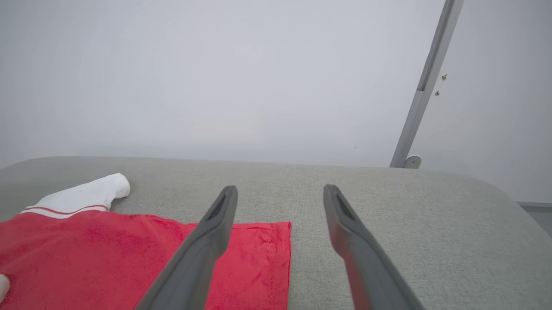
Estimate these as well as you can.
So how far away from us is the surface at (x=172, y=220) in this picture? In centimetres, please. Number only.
29.0
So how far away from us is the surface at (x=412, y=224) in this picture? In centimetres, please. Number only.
29.5
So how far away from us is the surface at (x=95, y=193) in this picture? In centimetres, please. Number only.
32.4
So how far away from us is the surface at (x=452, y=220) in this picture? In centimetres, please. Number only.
30.1
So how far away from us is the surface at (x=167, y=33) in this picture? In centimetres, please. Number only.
44.8
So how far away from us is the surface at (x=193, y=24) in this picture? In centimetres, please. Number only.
43.4
